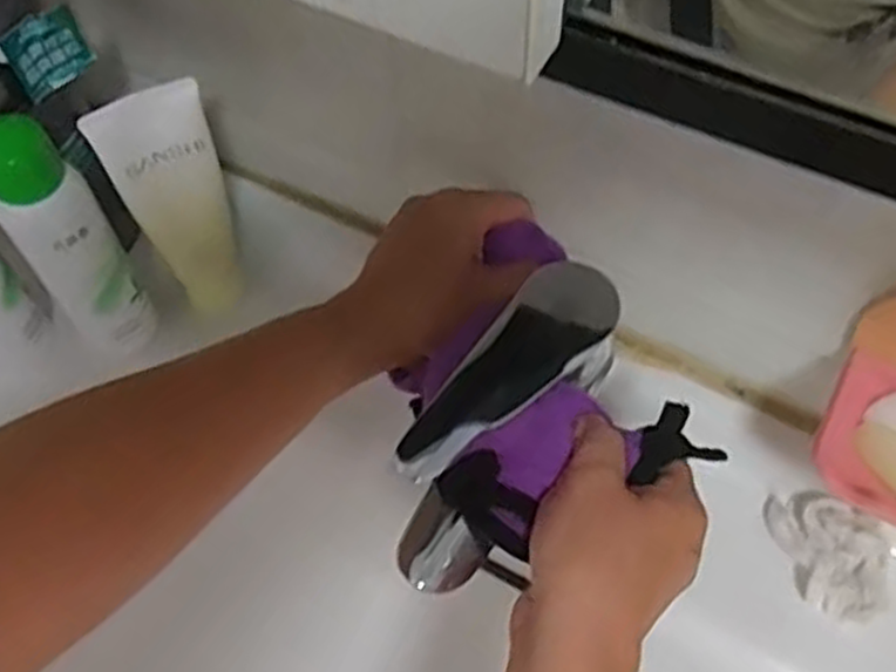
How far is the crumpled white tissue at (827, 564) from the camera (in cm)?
46.9
